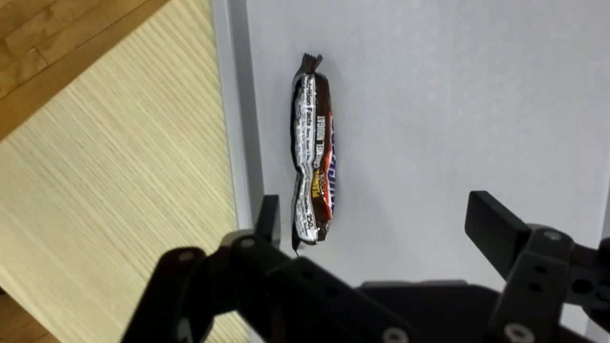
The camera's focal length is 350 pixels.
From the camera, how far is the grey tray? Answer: around 252 millimetres
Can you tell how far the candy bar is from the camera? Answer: around 233 millimetres
